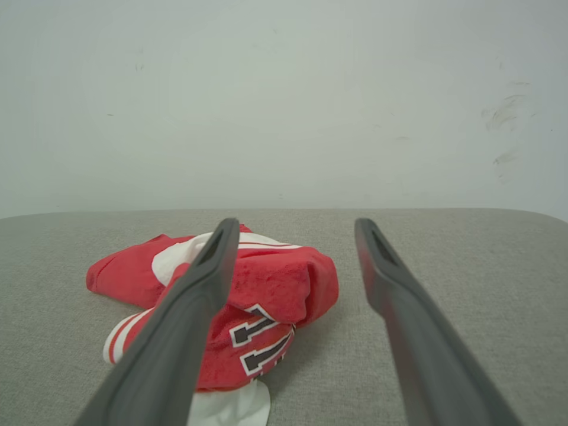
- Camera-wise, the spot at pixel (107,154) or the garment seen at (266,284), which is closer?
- The garment seen at (266,284).
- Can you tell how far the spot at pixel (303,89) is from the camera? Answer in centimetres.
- About 57.9 cm.
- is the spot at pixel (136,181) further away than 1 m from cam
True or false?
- False.
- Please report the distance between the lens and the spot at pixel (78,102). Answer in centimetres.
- About 67.2 cm.
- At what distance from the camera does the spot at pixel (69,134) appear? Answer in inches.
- About 28.1 in.
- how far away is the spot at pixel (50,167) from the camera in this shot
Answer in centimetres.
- About 76.9 cm.
